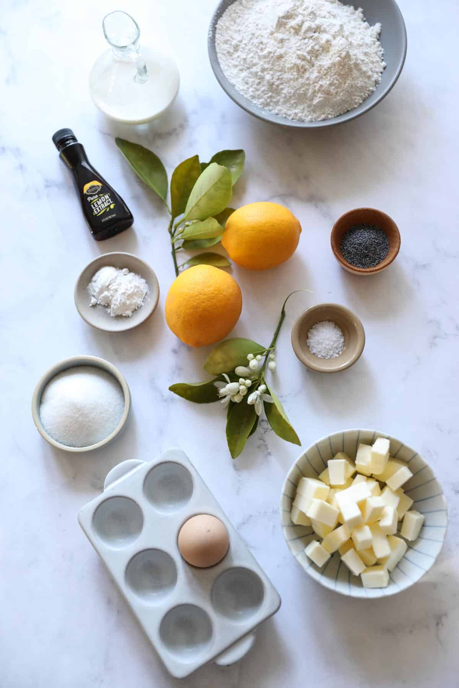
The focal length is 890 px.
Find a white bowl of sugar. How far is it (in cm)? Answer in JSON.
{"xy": [80, 404], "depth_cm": 80.7}
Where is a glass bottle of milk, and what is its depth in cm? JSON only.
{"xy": [131, 74], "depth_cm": 86.7}
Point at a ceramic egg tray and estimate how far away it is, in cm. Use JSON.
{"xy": [163, 573], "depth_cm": 79.0}
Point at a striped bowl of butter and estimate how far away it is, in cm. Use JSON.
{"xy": [404, 535], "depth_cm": 75.8}
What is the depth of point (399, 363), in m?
0.84
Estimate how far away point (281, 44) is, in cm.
81.6
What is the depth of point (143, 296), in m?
0.84
